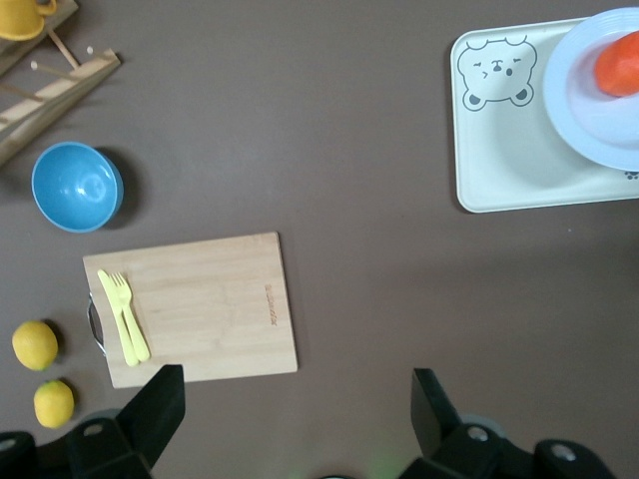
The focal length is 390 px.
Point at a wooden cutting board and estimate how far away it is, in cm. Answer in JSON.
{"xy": [212, 311], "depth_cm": 64.2}
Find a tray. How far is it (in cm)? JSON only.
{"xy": [513, 162], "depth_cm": 59.0}
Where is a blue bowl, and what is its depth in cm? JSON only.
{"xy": [76, 184], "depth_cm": 61.3}
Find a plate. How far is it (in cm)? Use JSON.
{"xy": [595, 122], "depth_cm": 57.3}
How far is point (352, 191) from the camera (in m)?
0.61
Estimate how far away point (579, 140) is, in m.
0.57
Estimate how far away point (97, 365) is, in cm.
68.3
